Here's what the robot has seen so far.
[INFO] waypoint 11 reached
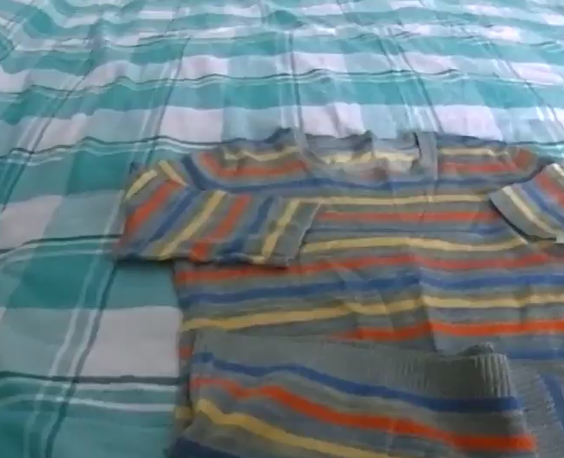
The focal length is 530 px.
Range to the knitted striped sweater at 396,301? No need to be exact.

41 centimeters

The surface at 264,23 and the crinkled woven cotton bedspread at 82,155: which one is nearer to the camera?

the crinkled woven cotton bedspread at 82,155

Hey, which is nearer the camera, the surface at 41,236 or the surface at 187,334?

the surface at 187,334

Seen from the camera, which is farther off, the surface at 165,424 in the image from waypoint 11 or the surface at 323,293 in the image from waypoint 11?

the surface at 323,293 in the image from waypoint 11

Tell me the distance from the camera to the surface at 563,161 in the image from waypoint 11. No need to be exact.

59 centimeters

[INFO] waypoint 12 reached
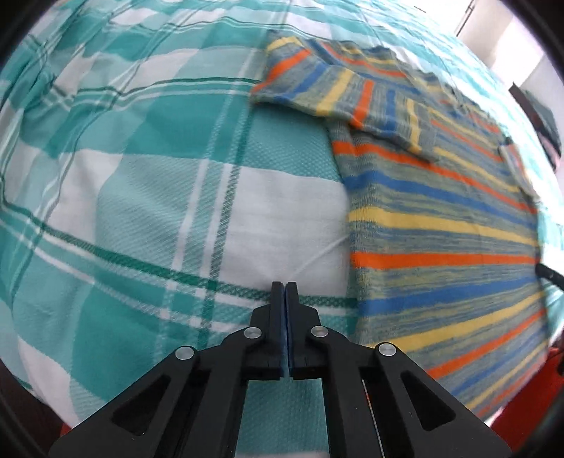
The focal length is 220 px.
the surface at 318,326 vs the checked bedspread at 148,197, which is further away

the checked bedspread at 148,197

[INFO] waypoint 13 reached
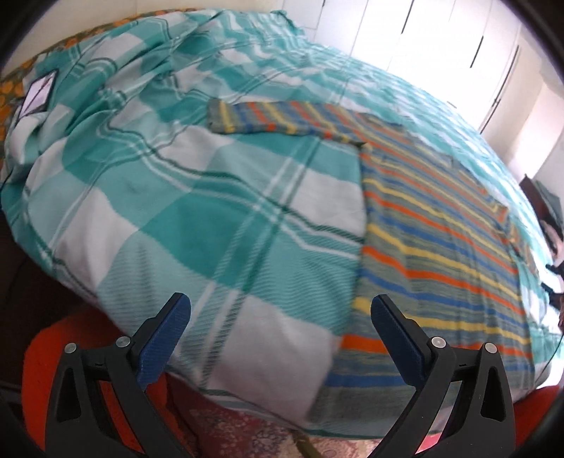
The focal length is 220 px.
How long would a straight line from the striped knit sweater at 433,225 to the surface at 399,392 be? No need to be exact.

21 centimeters

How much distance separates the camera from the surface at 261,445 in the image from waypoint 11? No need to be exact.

31 centimeters

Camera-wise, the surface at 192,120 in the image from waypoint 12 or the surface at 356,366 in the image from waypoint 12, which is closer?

the surface at 356,366 in the image from waypoint 12

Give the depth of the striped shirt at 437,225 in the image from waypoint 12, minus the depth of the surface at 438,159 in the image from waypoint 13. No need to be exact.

-25 centimeters

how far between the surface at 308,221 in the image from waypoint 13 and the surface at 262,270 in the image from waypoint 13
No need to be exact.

7 centimeters

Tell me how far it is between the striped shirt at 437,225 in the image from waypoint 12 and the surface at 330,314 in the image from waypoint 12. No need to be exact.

11 centimeters

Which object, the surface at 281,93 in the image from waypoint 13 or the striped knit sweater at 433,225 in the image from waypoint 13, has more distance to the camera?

the surface at 281,93 in the image from waypoint 13

